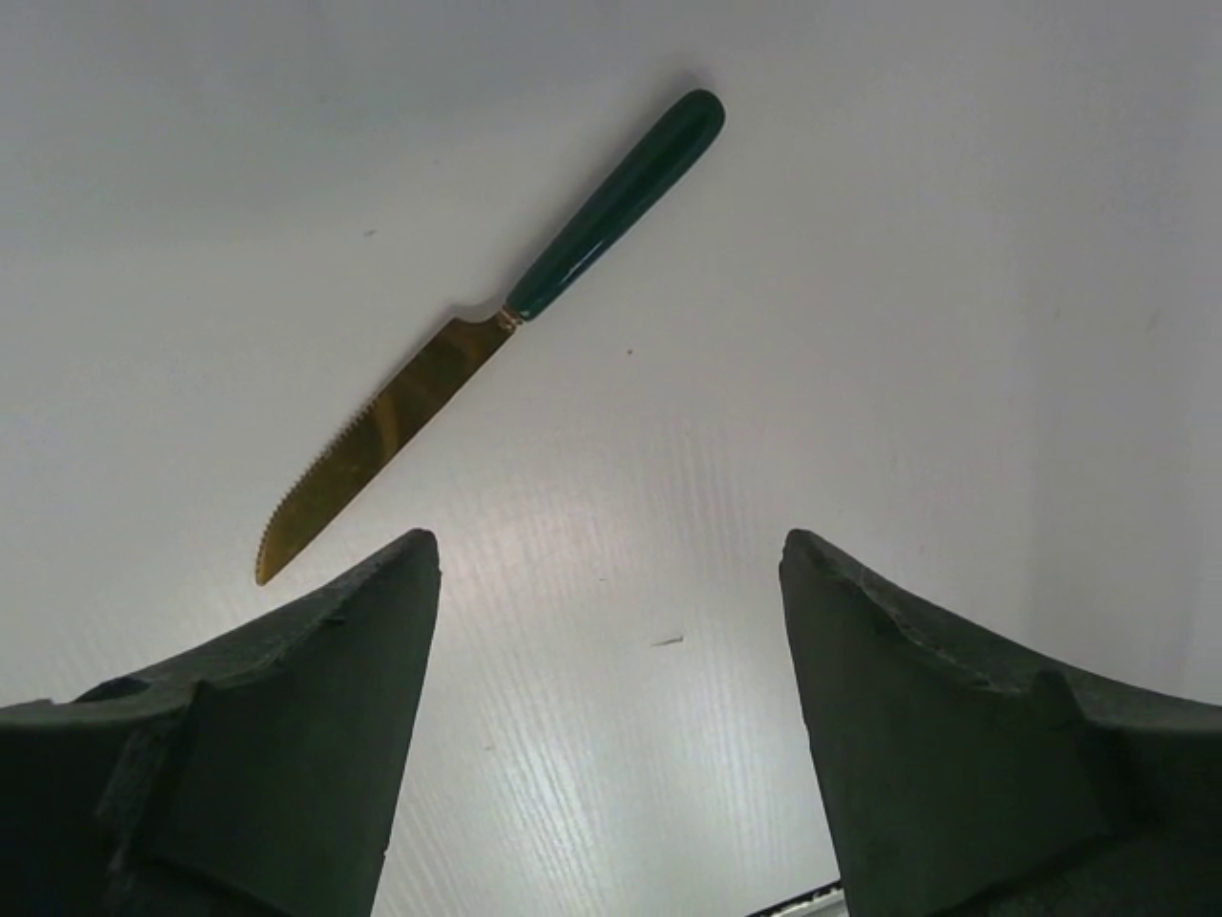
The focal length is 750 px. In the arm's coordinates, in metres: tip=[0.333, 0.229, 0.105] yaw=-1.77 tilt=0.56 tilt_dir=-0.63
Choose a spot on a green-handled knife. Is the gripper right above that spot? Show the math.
Green-handled knife: at (440, 371)
Spot straight below the gripper: (532, 400)
Error right in the image ≈ -0.027 m
Error up in the image ≈ 0.012 m
Image right, in the arm's axes = (cos(yaw), sin(yaw)) = (cos(-1.77), sin(-1.77)) = (-0.198, -0.980)
Image up, in the arm's axes = (-sin(yaw), cos(yaw)) = (0.980, -0.198)
Move = error right × image right + error up × image up = -0.027 × (-0.198, -0.980) + 0.012 × (0.980, -0.198) = (0.017, 0.024) m
New position = tip + move = (0.333, 0.229) + (0.017, 0.024) = (0.350, 0.253) m
Length of the move = √(0.017² + 0.024²) = 0.029 m
Lined up (within 0.02 m)? 0.029 ≥ 0.02, so no
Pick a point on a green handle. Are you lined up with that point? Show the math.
Green handle: at (684, 132)
Spot straight below the gripper: (532, 400)
Error right in the image ≈ 0.045 m
Error up in the image ≈ 0.077 m
Image right, in the arm's axes = (cos(yaw), sin(yaw)) = (cos(-1.77), sin(-1.77)) = (-0.198, -0.980)
Image up, in the arm's axes = (-sin(yaw), cos(yaw)) = (0.980, -0.198)
Move = error right × image right + error up × image up = 0.045 × (-0.198, -0.980) + 0.077 × (0.980, -0.198) = (0.067, -0.059) m
New position = tip + move = (0.333, 0.229) + (0.067, -0.059) = (0.400, 0.170) m
Length of the move = √(0.067² + (-0.059)²) = 0.089 m
Lined up (within 0.02 m)? 0.089 ≥ 0.02, so no
